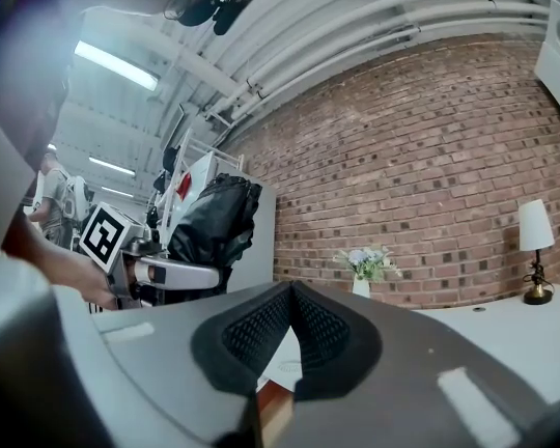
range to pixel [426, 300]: 20 inches
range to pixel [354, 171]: 33 inches
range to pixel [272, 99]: 50 inches
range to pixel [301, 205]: 42 inches
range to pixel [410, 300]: 22 inches
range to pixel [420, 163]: 23 inches
